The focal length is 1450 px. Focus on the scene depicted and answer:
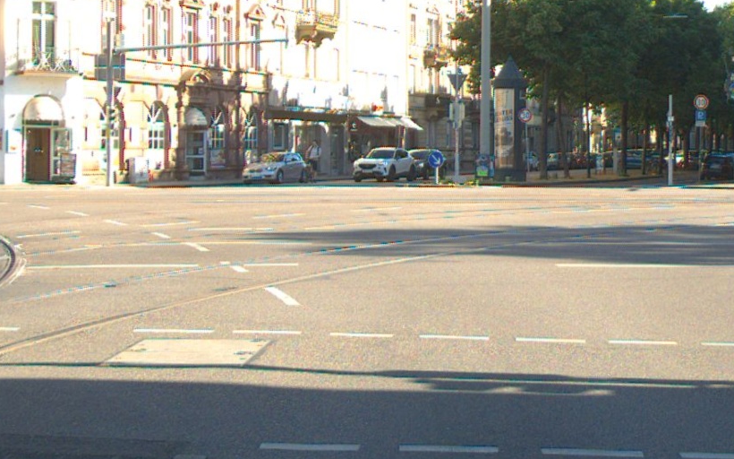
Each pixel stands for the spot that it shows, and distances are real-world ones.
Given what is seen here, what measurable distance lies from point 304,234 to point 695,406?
44.1 ft

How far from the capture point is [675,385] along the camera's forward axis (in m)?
8.81

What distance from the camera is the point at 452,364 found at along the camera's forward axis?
9.47 metres

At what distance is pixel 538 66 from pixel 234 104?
51.0 ft

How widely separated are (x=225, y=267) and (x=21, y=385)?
775cm

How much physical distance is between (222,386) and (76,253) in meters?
10.2

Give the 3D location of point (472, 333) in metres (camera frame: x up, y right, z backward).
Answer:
(-0.74, 0.80, -10.98)

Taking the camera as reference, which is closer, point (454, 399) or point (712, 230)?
point (454, 399)

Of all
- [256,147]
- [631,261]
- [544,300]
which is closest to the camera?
[544,300]

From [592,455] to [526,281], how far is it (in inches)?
317

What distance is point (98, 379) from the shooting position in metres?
8.73

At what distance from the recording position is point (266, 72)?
76.6 metres

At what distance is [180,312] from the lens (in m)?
12.1

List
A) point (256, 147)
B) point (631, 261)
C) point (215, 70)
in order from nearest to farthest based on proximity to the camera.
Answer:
point (631, 261)
point (215, 70)
point (256, 147)

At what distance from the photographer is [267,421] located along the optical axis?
25.4ft

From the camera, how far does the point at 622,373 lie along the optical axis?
9.16 metres

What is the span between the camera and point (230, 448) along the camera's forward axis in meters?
7.06

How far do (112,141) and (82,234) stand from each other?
1477 inches

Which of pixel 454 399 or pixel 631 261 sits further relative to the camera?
pixel 631 261

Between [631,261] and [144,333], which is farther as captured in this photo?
[631,261]

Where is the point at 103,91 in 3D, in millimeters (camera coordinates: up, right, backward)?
(5493, -10998, -61499)

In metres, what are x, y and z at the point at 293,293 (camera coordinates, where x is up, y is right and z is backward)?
(-0.56, -0.67, -13.58)

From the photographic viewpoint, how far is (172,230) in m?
23.1
